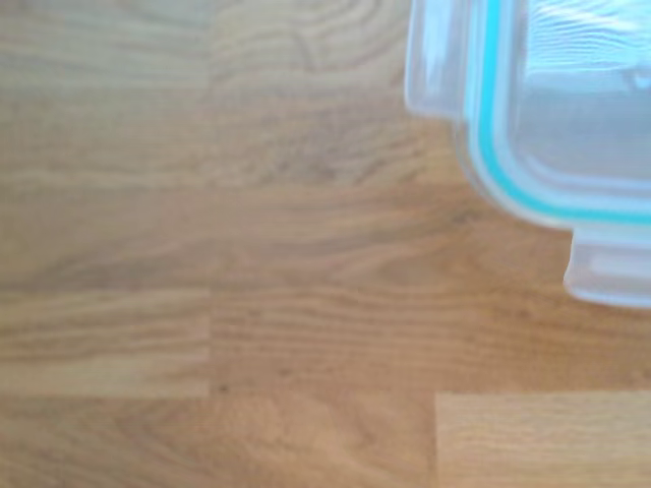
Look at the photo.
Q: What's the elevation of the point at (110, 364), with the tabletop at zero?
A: Approximately 0 cm
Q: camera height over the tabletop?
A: Approximately 28 cm
